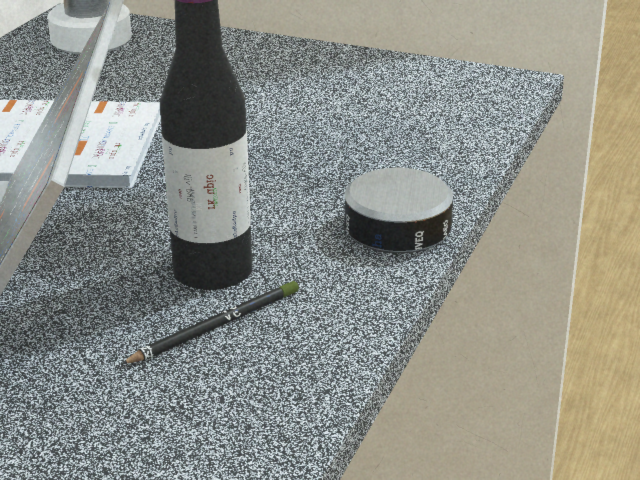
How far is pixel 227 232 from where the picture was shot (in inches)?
34.46

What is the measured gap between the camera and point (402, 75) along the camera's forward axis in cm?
124.0

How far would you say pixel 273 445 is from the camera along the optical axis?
29.29 inches

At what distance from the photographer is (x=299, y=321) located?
859 mm

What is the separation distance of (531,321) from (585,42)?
38.5 cm

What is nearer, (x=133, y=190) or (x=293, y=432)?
(x=293, y=432)

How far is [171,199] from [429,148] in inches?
12.10

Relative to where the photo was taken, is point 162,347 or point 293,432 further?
point 162,347

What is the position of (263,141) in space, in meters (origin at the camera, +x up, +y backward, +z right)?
(0.090, -1.110, -0.051)

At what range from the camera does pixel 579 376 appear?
7.335 ft

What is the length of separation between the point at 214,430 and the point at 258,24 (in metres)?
0.848

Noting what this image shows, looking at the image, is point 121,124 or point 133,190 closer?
point 133,190

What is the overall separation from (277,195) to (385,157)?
117 millimetres

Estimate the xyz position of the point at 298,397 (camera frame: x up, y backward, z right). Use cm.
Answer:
(-10.1, -78.5, -1.4)

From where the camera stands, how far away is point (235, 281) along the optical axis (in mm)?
899

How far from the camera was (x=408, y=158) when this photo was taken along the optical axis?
107.8 centimetres

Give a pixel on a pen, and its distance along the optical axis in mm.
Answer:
(212, 322), 846 mm

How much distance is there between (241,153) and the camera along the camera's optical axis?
0.857m
